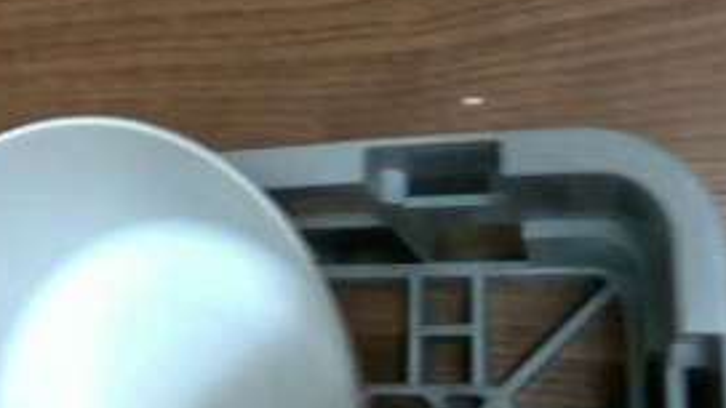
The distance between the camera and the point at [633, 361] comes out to 24.1 cm.
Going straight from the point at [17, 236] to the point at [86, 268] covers 1.7 cm.
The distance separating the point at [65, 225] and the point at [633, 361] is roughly 15.4 cm.
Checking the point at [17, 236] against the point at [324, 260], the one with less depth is the point at [17, 236].
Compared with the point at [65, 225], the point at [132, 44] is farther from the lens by 14.8 cm.
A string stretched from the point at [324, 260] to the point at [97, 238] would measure 9.3 cm.
